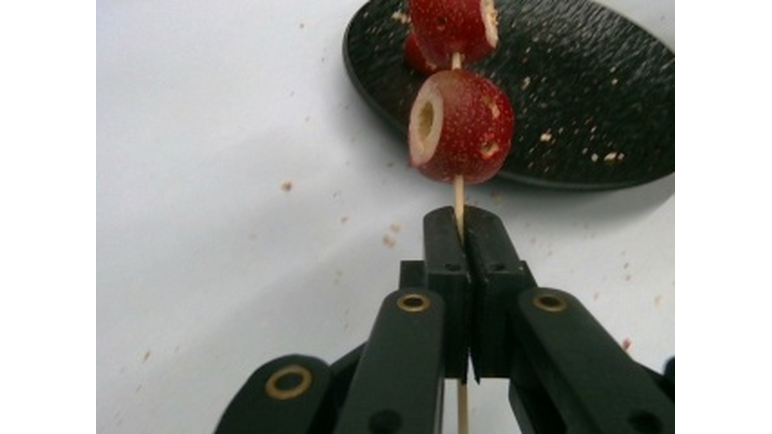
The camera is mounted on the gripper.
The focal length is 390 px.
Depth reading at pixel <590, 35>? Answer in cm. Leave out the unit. 26.0
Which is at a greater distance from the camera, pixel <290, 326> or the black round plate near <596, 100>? black round plate near <596, 100>
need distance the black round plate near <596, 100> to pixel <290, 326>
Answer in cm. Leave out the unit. 20.8
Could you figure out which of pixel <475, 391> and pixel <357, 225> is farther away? pixel <357, 225>
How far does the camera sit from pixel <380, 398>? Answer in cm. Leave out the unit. 5.0
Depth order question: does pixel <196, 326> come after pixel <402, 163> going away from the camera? No
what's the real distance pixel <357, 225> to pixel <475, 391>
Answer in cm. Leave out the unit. 8.2
